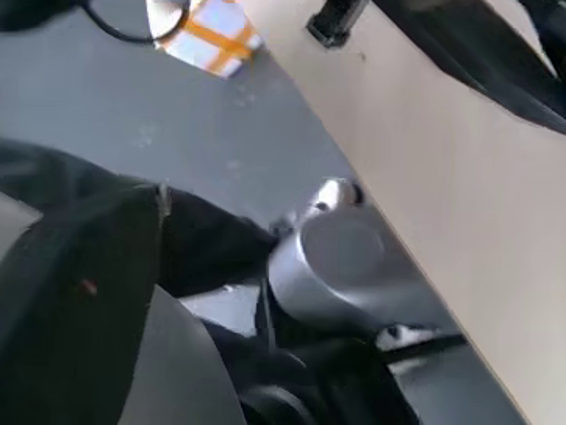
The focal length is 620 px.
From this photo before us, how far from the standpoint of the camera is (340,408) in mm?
379

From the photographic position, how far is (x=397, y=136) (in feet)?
0.904

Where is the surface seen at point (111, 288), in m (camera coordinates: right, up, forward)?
(-0.022, -0.010, 0.084)

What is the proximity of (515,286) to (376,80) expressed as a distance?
0.122 m

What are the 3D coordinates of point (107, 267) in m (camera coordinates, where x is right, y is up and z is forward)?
(-0.022, -0.007, 0.084)

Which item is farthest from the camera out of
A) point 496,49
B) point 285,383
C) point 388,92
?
point 285,383

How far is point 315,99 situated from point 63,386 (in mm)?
266

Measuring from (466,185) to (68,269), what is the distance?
7.82 inches

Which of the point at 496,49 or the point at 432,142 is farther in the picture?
the point at 432,142

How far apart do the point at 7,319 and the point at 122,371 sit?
0.082ft

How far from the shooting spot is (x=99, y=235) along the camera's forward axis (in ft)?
0.269

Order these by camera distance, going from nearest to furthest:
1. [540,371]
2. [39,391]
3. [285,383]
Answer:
[39,391] < [540,371] < [285,383]

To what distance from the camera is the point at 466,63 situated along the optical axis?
0.504ft

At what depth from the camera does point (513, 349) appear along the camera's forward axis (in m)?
0.217

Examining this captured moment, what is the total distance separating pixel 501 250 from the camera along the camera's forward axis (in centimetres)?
22.8

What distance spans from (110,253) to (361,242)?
385 millimetres

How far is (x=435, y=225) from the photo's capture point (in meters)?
0.253

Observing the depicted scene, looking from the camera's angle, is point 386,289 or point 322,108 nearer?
point 322,108

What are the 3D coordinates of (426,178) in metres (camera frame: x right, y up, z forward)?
(0.062, 0.014, 0.260)

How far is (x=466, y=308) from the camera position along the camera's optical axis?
0.234m

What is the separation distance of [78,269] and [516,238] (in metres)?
0.185

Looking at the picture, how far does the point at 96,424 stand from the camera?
77 millimetres

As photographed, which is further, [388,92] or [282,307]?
[282,307]
